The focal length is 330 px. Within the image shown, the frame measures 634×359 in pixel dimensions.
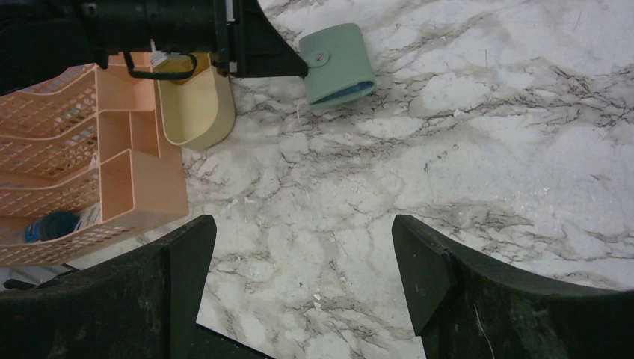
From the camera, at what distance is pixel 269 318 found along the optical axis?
393 millimetres

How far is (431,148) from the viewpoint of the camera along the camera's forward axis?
0.348 m

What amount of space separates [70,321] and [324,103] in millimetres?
325

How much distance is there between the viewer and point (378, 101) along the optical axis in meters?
0.382

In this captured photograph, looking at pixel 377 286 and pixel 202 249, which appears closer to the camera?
pixel 202 249

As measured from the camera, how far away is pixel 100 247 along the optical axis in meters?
0.532

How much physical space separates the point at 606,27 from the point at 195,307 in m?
0.411

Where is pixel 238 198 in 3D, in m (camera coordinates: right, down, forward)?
(-0.111, 0.023, 0.442)

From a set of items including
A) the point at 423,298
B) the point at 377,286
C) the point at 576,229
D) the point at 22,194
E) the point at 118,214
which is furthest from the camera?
the point at 22,194

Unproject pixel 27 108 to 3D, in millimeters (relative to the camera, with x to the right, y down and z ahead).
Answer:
(-491, -122, 538)

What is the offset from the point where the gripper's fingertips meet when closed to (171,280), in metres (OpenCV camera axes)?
(-0.040, 0.013, -0.047)

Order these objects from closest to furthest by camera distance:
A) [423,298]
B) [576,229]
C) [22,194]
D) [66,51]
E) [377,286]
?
[423,298], [66,51], [576,229], [377,286], [22,194]

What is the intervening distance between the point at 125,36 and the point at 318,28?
0.244m

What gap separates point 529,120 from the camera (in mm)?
313

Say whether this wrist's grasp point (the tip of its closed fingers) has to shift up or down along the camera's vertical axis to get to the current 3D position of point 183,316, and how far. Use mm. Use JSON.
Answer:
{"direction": "down", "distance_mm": 29}

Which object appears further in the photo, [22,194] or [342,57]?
[22,194]

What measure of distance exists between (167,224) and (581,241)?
50.4 cm

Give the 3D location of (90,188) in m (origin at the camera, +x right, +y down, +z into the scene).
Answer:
(-0.359, 0.010, 0.504)

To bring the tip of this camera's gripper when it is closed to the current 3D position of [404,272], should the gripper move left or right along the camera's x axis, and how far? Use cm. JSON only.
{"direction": "right", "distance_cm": 4.2}

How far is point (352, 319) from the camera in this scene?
351 mm

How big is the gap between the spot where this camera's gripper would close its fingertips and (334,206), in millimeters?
234

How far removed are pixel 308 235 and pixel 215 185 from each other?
0.165 m

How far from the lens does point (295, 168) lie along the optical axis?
1.354 feet

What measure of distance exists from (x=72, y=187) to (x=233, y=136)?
26.2 centimetres

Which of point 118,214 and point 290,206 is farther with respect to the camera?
point 118,214

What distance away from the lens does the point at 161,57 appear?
1.544ft

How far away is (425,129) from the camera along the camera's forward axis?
1.160 feet
